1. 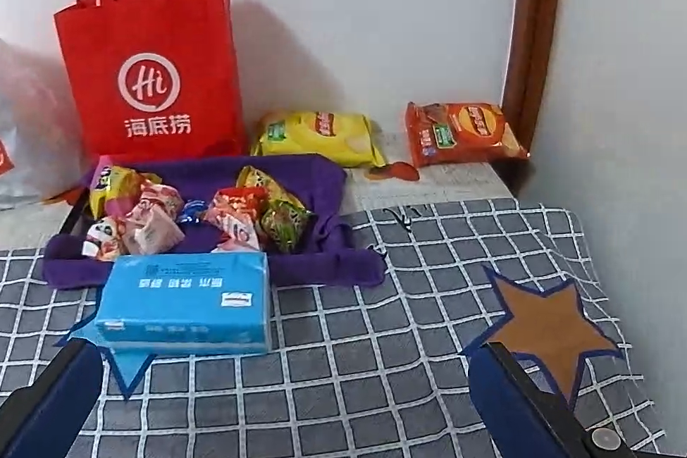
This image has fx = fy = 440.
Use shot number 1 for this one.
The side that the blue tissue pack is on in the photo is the left.
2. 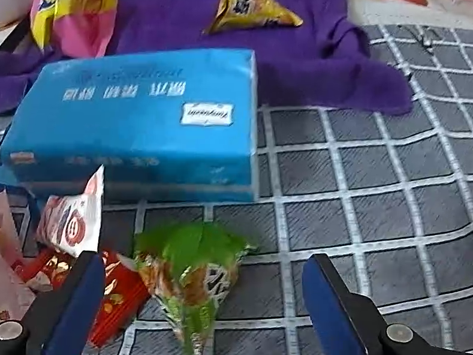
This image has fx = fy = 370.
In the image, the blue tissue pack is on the left.
